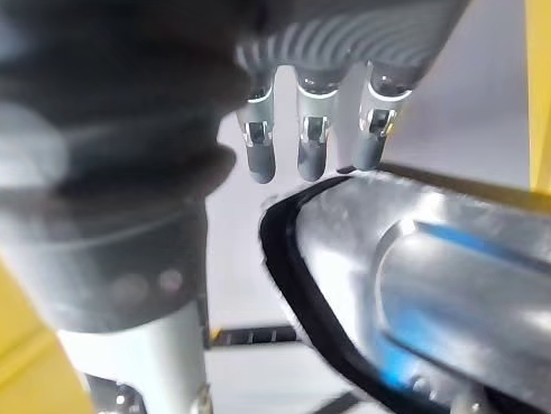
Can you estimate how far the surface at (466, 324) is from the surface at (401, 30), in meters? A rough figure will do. 0.12 meters.
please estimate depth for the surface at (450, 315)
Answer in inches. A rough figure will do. 5 inches.
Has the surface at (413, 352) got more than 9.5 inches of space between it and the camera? No.
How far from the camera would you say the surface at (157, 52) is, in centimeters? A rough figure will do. 5 centimeters.
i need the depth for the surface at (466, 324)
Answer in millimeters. 132 millimeters.
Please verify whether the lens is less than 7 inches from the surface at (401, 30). Yes.
